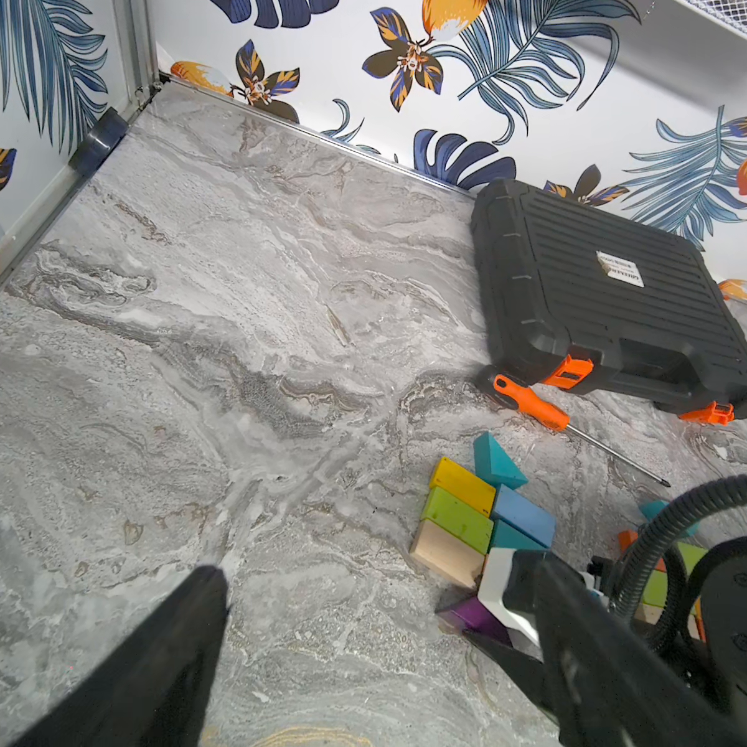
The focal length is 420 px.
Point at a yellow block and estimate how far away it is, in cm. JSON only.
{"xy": [451, 478], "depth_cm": 38.9}
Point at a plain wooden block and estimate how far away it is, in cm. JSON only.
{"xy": [447, 556], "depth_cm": 35.1}
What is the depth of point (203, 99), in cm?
57.2
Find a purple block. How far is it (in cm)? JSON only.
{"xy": [468, 615], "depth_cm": 33.6}
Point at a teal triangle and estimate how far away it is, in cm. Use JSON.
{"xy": [497, 470], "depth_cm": 39.8}
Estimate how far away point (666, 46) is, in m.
0.526
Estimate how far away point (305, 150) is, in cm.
58.8
